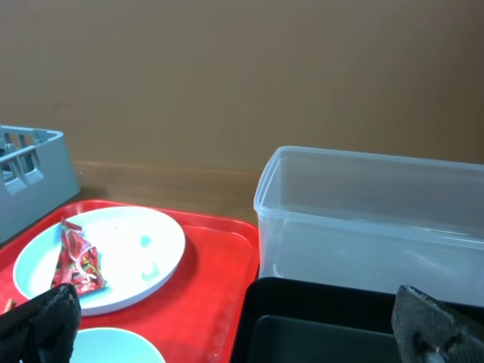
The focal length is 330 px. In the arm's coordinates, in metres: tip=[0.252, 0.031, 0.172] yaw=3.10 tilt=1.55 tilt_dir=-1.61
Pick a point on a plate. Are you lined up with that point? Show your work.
Plate: at (136, 236)
Where the gripper would land if lowered vertically: below the picture
Gap right in the picture ≈ -0.129 m
Gap up in the picture ≈ 0.281 m
Picture right, in the arm's axes = (cos(yaw), sin(yaw)) = (cos(3.10), sin(3.10)) = (-0.999, 0.042)
Picture up, in the arm's axes = (-sin(yaw), cos(yaw)) = (-0.042, -0.999)
Move = gap right × picture right + gap up × picture up = -0.129 × (-0.999, 0.042) + 0.281 × (-0.042, -0.999) = (0.117, -0.286) m
Goal = tip + move = (0.252, 0.031) + (0.117, -0.286) = (0.369, -0.255) m
Length of the move = √(0.117² + (-0.286)²) = 0.309 m
Lined up (within 0.02 m)? 0.309 ≥ 0.02, so no
